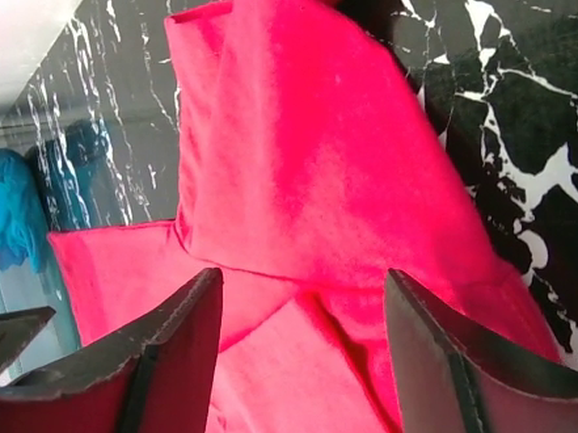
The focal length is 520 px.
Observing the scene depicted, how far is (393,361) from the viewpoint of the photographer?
13.2 cm

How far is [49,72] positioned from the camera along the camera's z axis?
1.603 ft

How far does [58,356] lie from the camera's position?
763 mm

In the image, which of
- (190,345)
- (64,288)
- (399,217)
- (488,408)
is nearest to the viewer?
(488,408)

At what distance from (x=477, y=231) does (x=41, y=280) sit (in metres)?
0.756

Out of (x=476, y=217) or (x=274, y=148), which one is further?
(x=274, y=148)

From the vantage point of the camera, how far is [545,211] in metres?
0.124

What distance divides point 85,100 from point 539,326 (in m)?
0.382

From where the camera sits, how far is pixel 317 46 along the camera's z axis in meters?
0.157

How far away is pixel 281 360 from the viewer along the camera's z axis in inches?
9.49

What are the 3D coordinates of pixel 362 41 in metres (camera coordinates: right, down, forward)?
(0.021, -0.051, 0.148)

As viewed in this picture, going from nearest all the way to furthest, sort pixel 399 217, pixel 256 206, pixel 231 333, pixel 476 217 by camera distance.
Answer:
pixel 476 217 < pixel 399 217 < pixel 256 206 < pixel 231 333

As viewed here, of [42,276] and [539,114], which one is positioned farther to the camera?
[42,276]

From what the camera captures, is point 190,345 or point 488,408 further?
point 190,345

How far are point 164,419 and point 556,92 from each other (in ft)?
0.352

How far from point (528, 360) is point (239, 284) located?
190 millimetres

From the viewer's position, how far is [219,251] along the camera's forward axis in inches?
10.04

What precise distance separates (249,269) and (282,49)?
0.367 ft

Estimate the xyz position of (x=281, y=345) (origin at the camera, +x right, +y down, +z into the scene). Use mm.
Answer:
(-3, 59, 236)

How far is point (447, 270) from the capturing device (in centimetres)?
14.6

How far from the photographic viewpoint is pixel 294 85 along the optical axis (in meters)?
0.172

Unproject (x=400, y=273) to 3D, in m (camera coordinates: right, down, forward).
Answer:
(0.029, 0.015, 0.134)

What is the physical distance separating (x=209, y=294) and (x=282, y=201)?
8.3cm
